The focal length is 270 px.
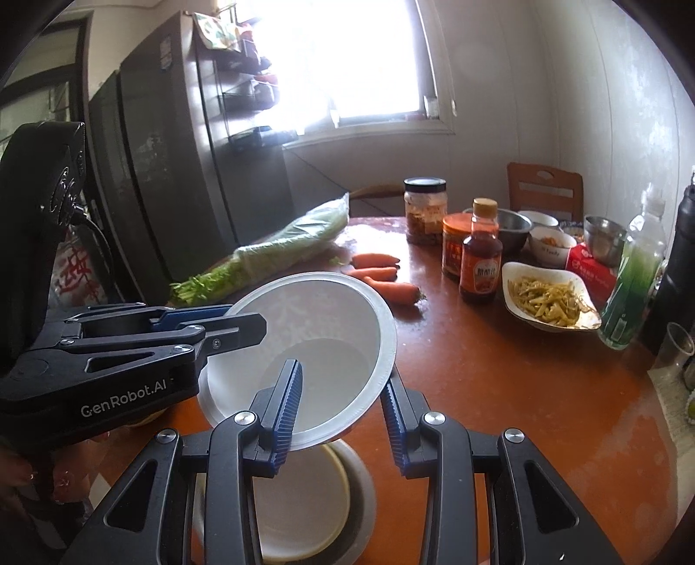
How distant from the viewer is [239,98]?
0.86 meters

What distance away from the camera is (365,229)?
2.292 ft

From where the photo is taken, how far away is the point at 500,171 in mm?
1104

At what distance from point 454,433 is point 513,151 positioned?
149.4cm

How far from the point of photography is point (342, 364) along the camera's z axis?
0.15 m

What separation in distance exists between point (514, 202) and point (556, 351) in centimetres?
97.3

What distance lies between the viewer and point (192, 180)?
2.692 feet

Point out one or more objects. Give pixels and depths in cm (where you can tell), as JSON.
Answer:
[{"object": "yellow-rimmed bowl", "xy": [296, 513]}, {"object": "white bowl", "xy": [313, 330], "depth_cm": 17.2}, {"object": "grey metal dish", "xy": [361, 487], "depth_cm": 15.6}]

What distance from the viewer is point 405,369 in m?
0.30

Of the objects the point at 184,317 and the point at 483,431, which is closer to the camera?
the point at 184,317

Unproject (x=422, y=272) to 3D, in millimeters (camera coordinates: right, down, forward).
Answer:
(146, -45, 475)

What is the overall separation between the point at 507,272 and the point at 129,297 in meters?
1.92

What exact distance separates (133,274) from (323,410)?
1.76 metres

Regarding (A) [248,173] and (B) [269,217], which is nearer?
(A) [248,173]

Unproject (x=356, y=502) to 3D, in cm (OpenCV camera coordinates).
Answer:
(1.0, 14.6, 14.9)

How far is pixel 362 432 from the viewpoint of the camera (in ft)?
0.78

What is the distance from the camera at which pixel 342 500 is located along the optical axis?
0.432ft

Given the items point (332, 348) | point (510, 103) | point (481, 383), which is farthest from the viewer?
point (510, 103)
